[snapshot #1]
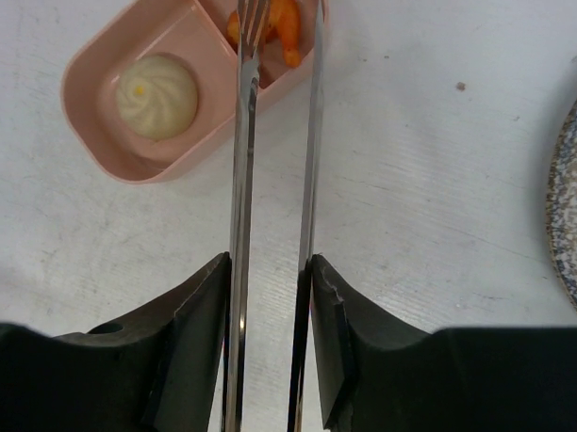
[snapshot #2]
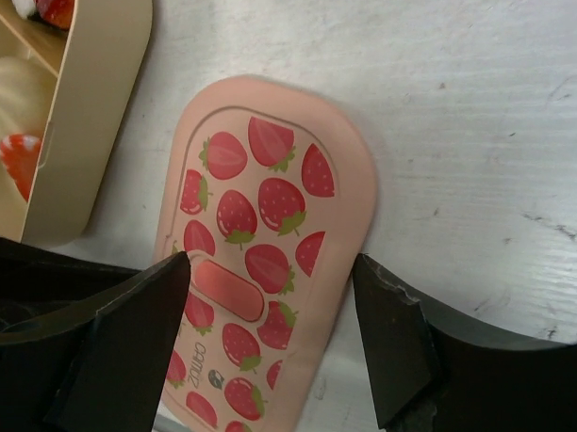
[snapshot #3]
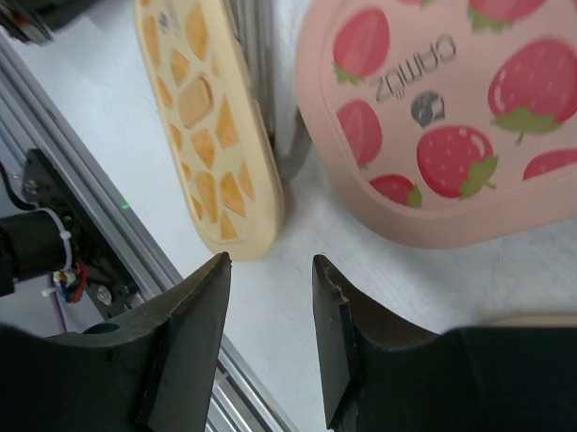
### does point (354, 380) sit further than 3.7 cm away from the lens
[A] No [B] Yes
[B]

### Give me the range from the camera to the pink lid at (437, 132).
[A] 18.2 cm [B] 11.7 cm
[B]

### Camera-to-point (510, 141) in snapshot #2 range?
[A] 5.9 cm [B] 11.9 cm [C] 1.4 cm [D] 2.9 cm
[B]

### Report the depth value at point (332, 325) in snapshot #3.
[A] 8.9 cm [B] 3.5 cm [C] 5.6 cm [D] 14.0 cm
[A]

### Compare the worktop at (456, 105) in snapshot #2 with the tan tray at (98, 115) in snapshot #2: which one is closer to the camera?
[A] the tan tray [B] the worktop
[B]

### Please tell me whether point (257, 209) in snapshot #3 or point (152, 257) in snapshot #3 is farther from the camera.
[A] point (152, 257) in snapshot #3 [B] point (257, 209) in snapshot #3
[A]

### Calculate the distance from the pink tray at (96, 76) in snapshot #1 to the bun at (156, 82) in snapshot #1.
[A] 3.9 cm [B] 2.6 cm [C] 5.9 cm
[C]

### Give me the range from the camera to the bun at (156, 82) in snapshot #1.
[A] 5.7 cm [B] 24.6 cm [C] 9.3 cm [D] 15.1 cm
[B]

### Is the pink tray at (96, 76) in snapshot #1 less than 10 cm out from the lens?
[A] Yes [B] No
[B]

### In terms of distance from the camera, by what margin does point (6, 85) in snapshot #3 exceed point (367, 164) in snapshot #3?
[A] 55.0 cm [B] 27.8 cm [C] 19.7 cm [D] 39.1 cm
[B]

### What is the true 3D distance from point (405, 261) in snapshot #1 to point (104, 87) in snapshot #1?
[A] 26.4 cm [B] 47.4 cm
[A]

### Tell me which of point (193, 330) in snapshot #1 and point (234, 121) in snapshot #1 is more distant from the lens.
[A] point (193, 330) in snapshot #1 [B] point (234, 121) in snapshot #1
[B]

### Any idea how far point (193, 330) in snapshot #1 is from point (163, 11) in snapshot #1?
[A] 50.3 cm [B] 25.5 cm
[B]

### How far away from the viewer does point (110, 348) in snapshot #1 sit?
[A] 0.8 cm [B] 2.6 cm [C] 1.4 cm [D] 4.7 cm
[D]

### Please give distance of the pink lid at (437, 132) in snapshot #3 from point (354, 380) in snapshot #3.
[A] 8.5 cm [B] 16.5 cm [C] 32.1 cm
[A]

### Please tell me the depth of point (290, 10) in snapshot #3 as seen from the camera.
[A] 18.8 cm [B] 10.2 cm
[A]

